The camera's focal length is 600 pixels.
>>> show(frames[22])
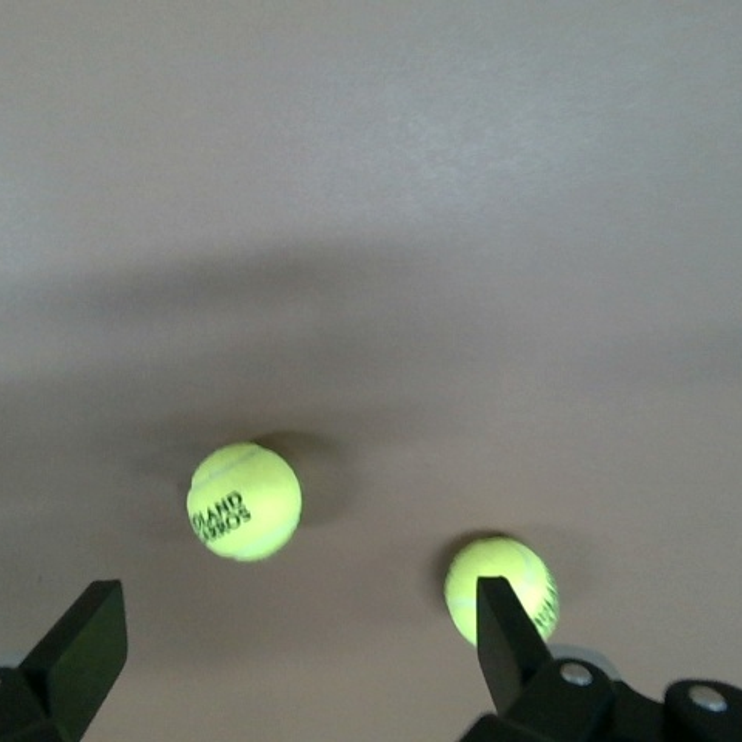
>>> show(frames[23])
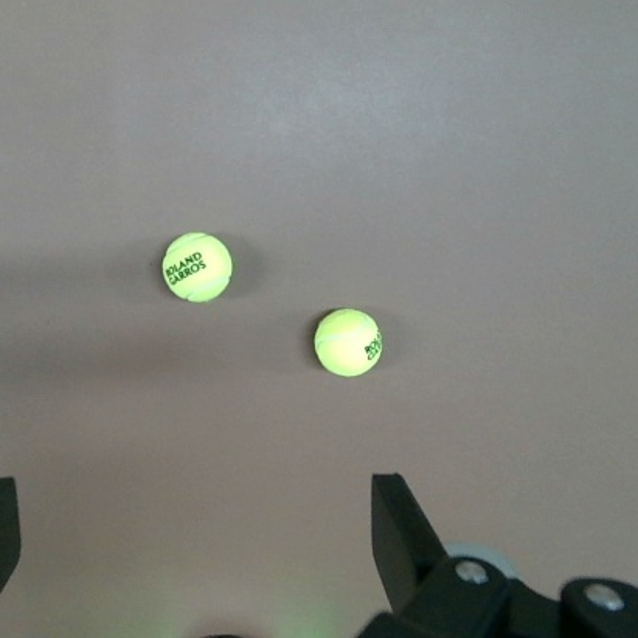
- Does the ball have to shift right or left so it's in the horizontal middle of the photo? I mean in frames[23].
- Right
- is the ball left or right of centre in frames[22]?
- Left
